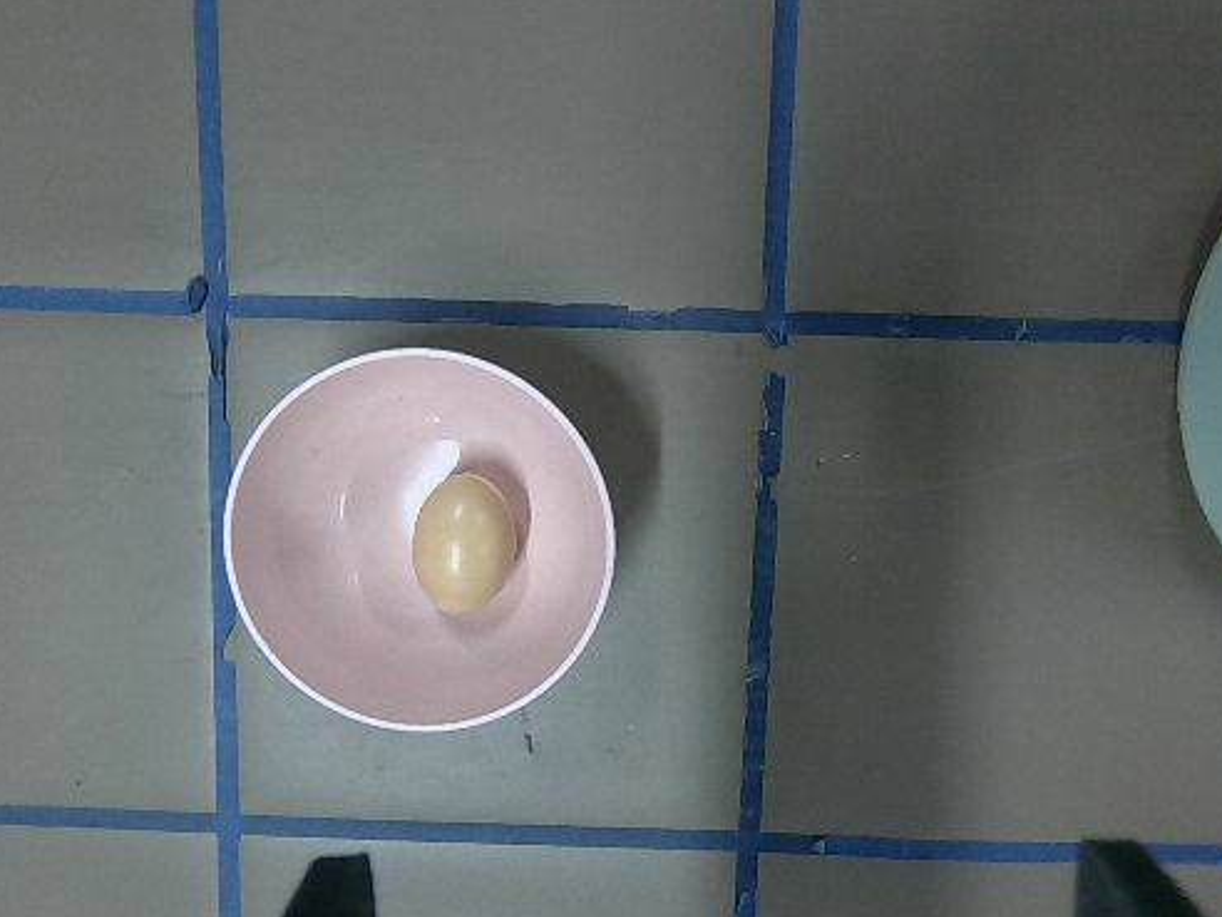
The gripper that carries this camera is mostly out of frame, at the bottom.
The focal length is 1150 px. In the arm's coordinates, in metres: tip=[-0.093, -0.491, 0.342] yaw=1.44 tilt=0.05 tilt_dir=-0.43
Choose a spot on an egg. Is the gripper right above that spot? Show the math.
Egg: at (463, 538)
Going straight down, the gripper lands at: (668, 476)
Gap right in the image: about -0.085 m
Gap up in the image: about -0.019 m
Image right, in the arm's axes = (cos(yaw), sin(yaw)) = (cos(1.44), sin(1.44)) = (0.130, 0.991)
Image up, in the arm's axes = (-sin(yaw), cos(yaw)) = (-0.991, 0.130)
Move = gap right * image right + gap up * image up = -0.085 * (0.130, 0.991) + (-0.019) * (-0.991, 0.130) = (0.008, -0.087) m
Target = tip + move = (-0.093, -0.491) + (0.008, -0.087) = (-0.085, -0.578) m
Length of the move = sqrt(0.008^2 + (-0.087)^2) = 0.087 m
Lined up (within 0.02 m)? 0.087 >= 0.02, so no
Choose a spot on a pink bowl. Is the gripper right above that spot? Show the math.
Pink bowl: at (341, 463)
Going straight down, the gripper lands at: (668, 476)
Gap right in the image: about -0.140 m
Gap up in the image: about 0.008 m
Image right, in the arm's axes = (cos(yaw), sin(yaw)) = (cos(1.44), sin(1.44)) = (0.130, 0.991)
Image up, in the arm's axes = (-sin(yaw), cos(yaw)) = (-0.991, 0.130)
Move = gap right * image right + gap up * image up = -0.140 * (0.130, 0.991) + 0.008 * (-0.991, 0.130) = (-0.026, -0.138) m
Target = tip + move = (-0.093, -0.491) + (-0.026, -0.138) = (-0.119, -0.629) m
Length of the move = sqrt((-0.026)^2 + (-0.138)^2) = 0.140 m
Lined up (within 0.02 m)? 0.140 >= 0.02, so no
